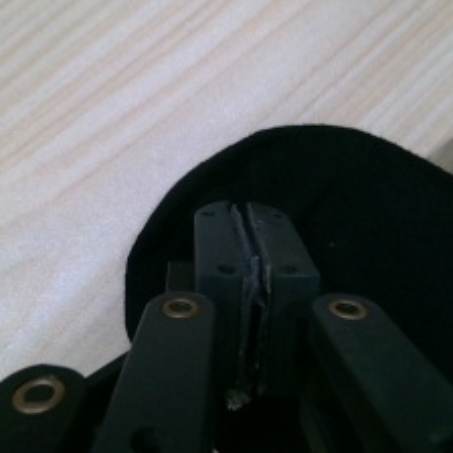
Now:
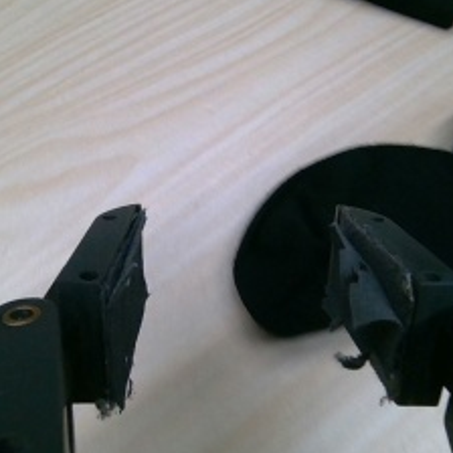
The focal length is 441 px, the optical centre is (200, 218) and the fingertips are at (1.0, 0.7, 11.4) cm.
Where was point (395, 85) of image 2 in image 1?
[432, 77]
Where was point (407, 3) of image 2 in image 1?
out of view
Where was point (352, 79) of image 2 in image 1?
[367, 72]
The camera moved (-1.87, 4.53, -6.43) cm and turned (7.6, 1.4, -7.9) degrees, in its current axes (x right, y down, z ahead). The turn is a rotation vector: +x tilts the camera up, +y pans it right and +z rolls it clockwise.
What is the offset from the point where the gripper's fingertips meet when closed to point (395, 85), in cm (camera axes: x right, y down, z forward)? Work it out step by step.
Same point in image 1: (432, 77)
Lens distortion: small
Corrected for the turn = (432, 77) rotated by (-7.6, -1.4, 7.9) degrees = (425, 171)
Disparity in y = 171 - 85 = 86 px
Pixels from centre = 171 - 218 = -47 px
Depth = (focal length * move down - pixels from centre * move ahead) / disparity = (441 * 4.53 - (-47) * (-6.43)) / 86 = (1997.73 - 302.21) / 86 = 1695.52 / 86 = 19.7 cm
Right of the camera = (x - centre x) * depth / focal length = (395 - 200) * 19.7 / 441 = 8.7 cm
Down from the camera = (y - centre y) * depth / focal length = (85 - 218) * 19.7 / 441 = -5.9 cm
From the fingertips = (right, down, depth) - fingertips = (8.7, -5.9, 19.7) - (1.0, 0.7, 11.4) = (7.7, -6.6, 8.3) cm
Is that point where the fingertips would close? no
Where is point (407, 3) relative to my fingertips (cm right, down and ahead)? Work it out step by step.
Same point in image 1: out of view, so can't triangulate
Depth by eye ~ 21.4 cm
Right of the camera ~ 10.2 cm
Down from the camera ~ -10.6 cm
From the fingertips = (right, down, depth) - fingertips = (10.2, -10.6, 21.4) - (1.0, 0.7, 11.4) = (9.2, -11.3, 10.0) cm
Is that point where the fingertips would close? no
